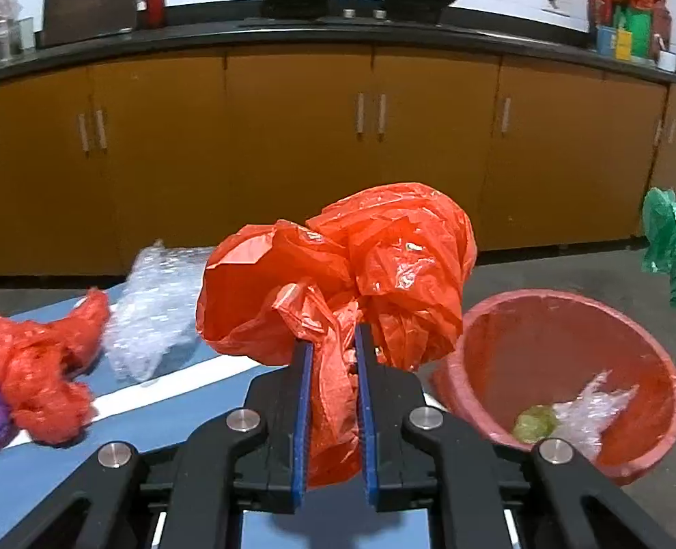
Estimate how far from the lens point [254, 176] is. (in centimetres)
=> 111.8 cm
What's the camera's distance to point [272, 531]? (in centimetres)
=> 25.4 cm
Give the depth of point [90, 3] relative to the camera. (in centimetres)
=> 112.5 cm
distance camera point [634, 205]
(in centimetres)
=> 138.1 cm
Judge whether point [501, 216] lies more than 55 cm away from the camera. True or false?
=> true
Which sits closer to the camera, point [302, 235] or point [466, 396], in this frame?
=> point [302, 235]
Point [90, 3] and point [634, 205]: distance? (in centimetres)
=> 227.3 cm
